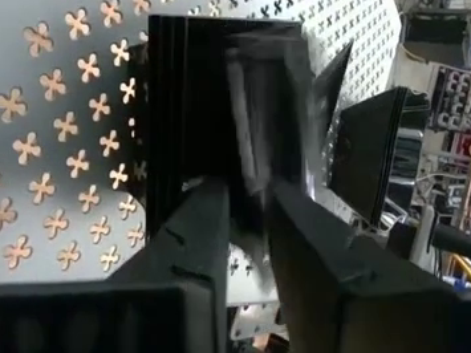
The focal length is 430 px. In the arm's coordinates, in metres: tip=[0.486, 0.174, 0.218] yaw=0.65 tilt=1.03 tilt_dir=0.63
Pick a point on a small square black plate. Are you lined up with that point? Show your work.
Small square black plate: pixel (223, 77)
Spot straight below the gripper: (134, 161)
Error right in the picture: about 0.008 m
Error up in the picture: about 0.027 m
Picture right, in the arm's axes = (cos(yaw), sin(yaw)) = (cos(0.65), sin(0.65)) = (0.796, 0.605)
Picture up, in the arm's axes = (-sin(yaw), cos(yaw)) = (-0.605, 0.796)
Move = error right * picture right + error up * picture up = 0.008 * (0.796, 0.605) + 0.027 * (-0.605, 0.796) = (-0.010, 0.026) m
New position = tip + move = (0.486, 0.174) + (-0.010, 0.026) = (0.476, 0.200) m
Distance to move = sqrt((-0.010)^2 + 0.026^2) = 0.028 m
Lined up (within 0.02 m)? 0.028 >= 0.02, so no
